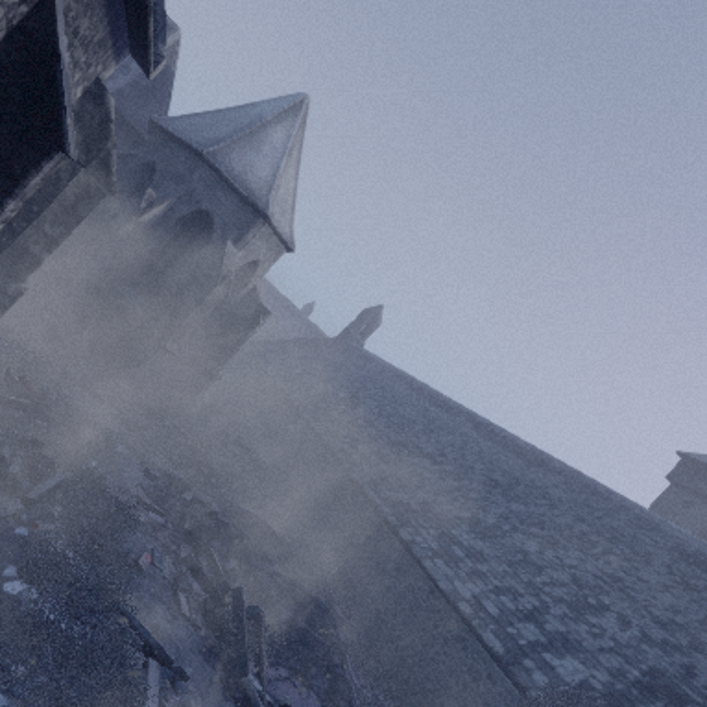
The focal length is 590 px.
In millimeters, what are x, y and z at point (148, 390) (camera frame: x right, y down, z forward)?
(-7437, 1323, 20440)

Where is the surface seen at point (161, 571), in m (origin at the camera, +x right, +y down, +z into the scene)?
(-3.70, 4.14, 10.91)

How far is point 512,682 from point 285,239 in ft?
47.5

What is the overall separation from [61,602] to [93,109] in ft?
26.3

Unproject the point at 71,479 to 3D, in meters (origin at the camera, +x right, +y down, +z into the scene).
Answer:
(-5.36, 2.37, 10.57)

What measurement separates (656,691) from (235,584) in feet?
30.1

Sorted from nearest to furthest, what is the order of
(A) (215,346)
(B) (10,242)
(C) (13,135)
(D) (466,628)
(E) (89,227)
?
(C) (13,135)
(B) (10,242)
(D) (466,628)
(E) (89,227)
(A) (215,346)

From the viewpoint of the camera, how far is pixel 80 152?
10.1m

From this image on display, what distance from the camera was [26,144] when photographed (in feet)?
19.3

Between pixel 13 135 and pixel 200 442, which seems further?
pixel 200 442

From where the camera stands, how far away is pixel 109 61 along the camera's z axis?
956 centimetres

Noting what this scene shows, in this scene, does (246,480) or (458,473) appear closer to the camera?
(246,480)

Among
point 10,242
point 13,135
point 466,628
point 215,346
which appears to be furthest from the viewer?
point 215,346

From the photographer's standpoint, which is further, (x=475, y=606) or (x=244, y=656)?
(x=475, y=606)

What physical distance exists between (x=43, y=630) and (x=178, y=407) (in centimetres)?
1456

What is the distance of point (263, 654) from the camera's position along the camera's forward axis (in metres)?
10.7

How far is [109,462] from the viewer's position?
13.5 meters

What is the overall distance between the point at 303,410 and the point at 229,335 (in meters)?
10.9

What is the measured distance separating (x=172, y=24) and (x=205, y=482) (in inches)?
760

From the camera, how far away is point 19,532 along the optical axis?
8372 millimetres

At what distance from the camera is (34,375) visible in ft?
41.9

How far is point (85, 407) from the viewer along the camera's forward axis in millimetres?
15012

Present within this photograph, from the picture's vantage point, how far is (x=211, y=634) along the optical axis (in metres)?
10.6
